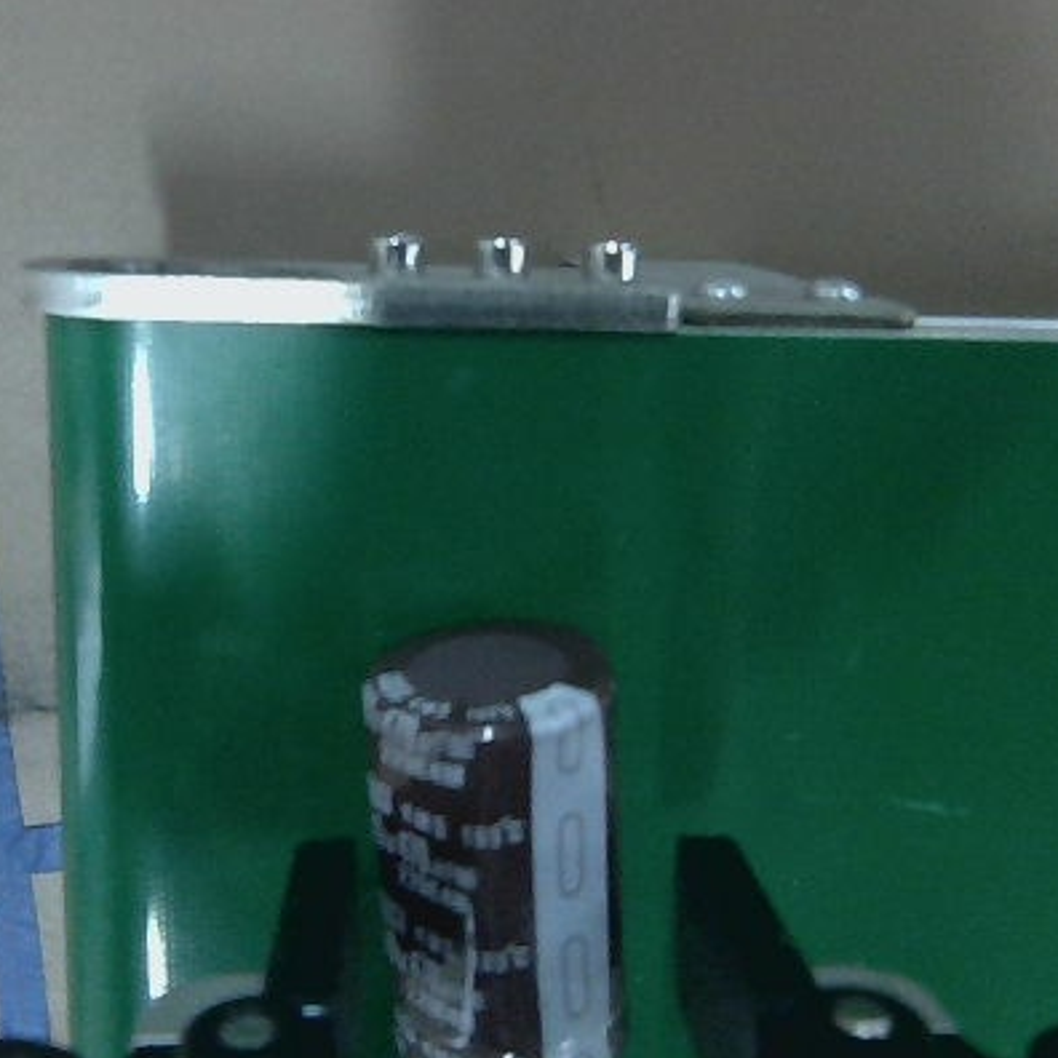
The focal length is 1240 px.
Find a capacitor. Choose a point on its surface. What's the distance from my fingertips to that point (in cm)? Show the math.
Where the fingertips would meet: at (511, 913), depth ≈ 16.0 cm
Capacitor: at (490, 720), depth ≈ 14.3 cm
Ahead = object depth - fingertip depth = 14.3 - 16.0 = -1.7 cm
Right of the fingertips ≈ -0.4 cm
Down from the fingertips ≈ -2.9 cm
Distance = sqrt(ahead^2 + right^2 + down^2) = sqrt((-1.7)^2 + (-0.4)^2 + (-2.9)^2) = 3.4 cm
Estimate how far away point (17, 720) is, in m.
0.236
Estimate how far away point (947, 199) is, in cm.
23.1
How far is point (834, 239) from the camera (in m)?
0.231
